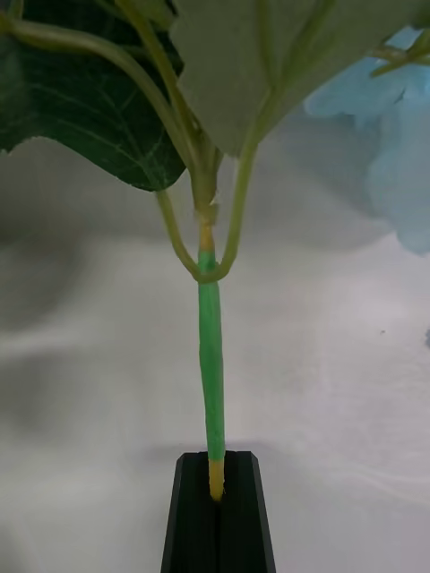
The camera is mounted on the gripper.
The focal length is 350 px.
**Question:** please estimate depth for pixel x=46, y=142
[cm] Roughly is fine.
**Answer:** 10

**Question:** Give me the range from the camera to pixel x=211, y=318. [cm] Roughly is fine.
**Answer:** 11

**Question:** So how far away from us is pixel x=246, y=367 in this picture in cm? Roughly is fine.
**Answer:** 11

**Question:** how far is it pixel x=246, y=367 to pixel x=94, y=341
[cm] Roughly is fine.
**Answer:** 5

**Question:** depth from camera for pixel x=40, y=465
[cm] Roughly is fine.
**Answer:** 12

**Question:** distance pixel x=46, y=142 and pixel x=40, y=465
[cm] Roughly is fine.
**Answer:** 10

